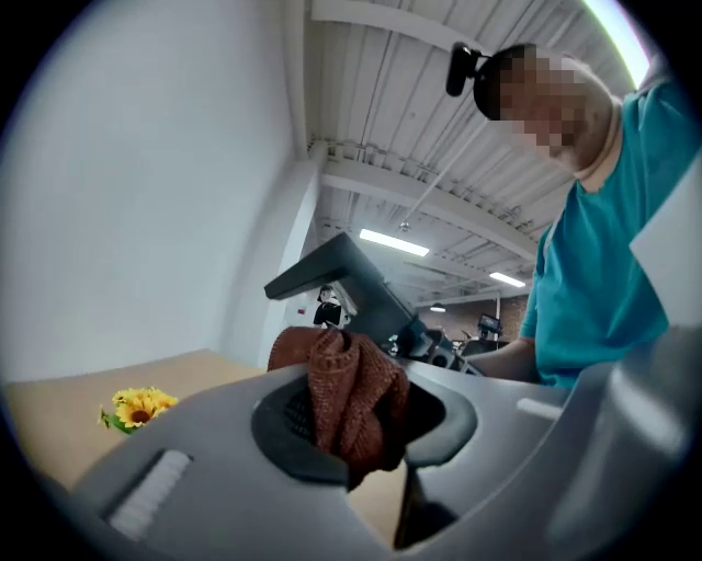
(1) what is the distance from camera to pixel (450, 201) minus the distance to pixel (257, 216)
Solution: 0.87 m
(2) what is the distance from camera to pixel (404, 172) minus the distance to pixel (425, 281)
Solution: -3.04 m
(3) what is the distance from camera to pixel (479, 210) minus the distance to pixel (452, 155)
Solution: 0.62 m
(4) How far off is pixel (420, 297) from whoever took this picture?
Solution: 5.18 m
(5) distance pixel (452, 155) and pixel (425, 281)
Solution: 3.95 m
